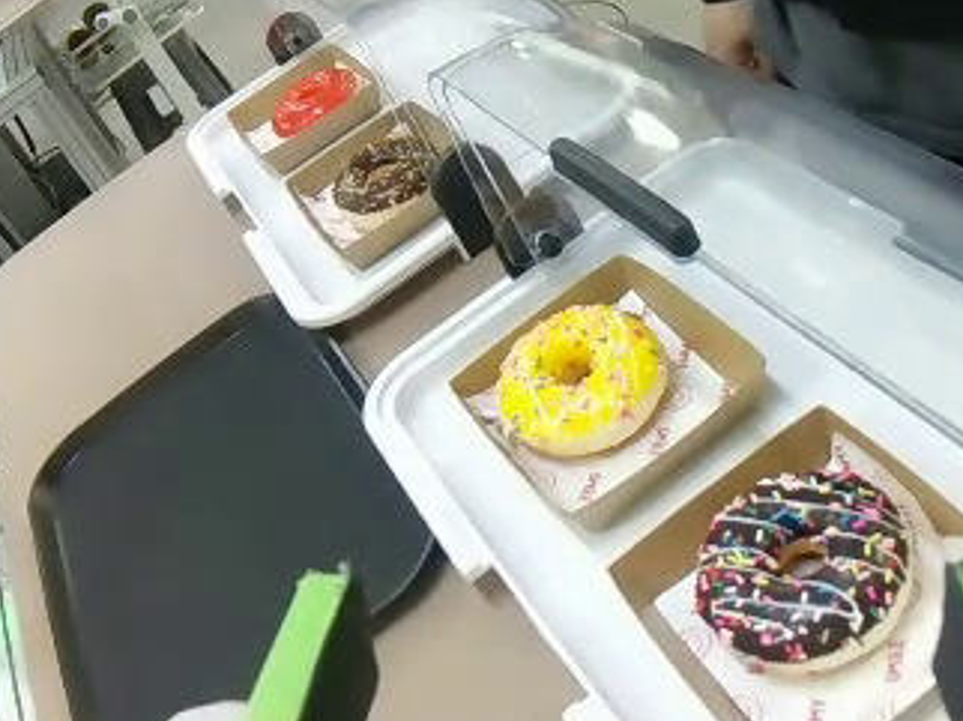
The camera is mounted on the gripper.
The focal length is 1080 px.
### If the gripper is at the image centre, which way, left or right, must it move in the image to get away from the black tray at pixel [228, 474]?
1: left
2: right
2

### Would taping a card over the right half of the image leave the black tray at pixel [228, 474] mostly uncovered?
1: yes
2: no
1

